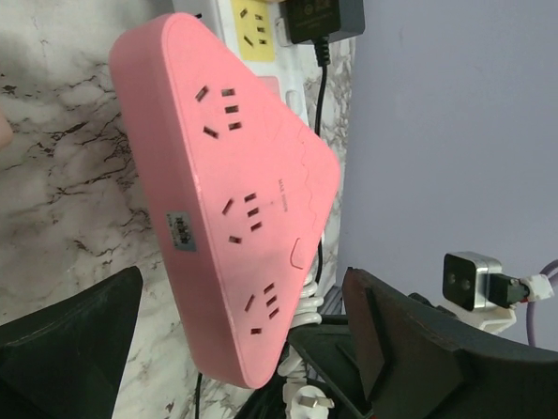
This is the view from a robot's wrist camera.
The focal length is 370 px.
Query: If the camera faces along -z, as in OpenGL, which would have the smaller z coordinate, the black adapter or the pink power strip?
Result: The black adapter
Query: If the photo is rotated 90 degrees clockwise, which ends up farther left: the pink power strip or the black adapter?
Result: The pink power strip
